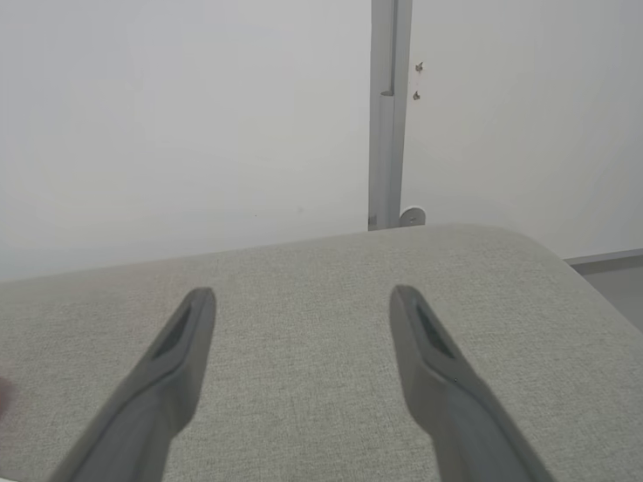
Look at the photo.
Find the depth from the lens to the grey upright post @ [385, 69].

approximately 545 millimeters

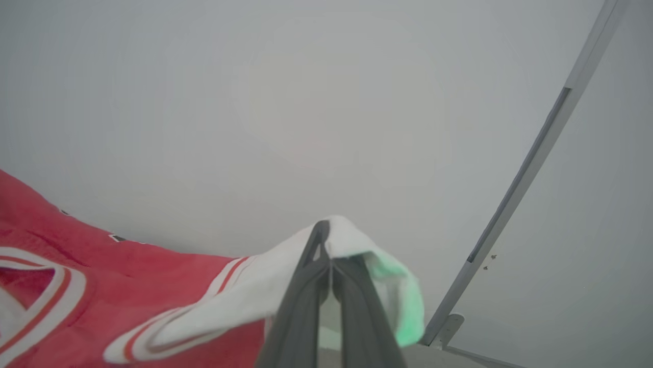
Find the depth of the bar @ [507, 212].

approximately 464 millimeters

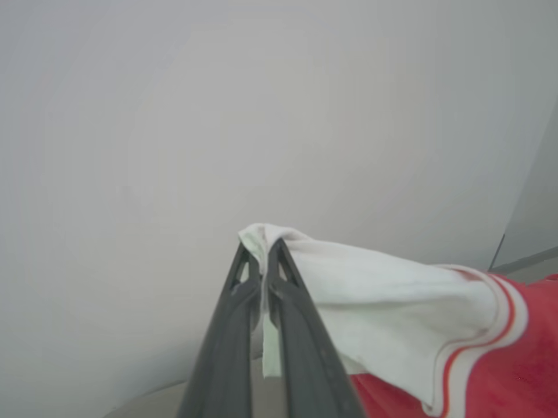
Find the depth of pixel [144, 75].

approximately 326 millimeters

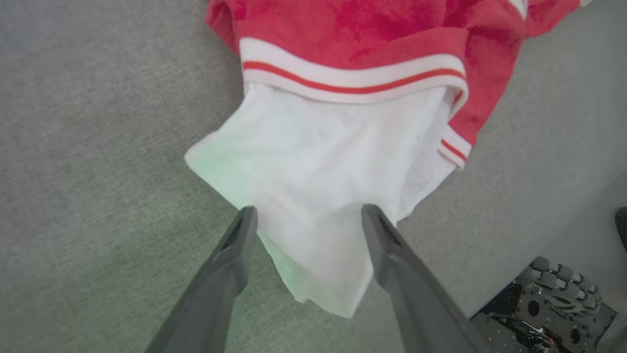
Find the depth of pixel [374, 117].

approximately 124 millimeters

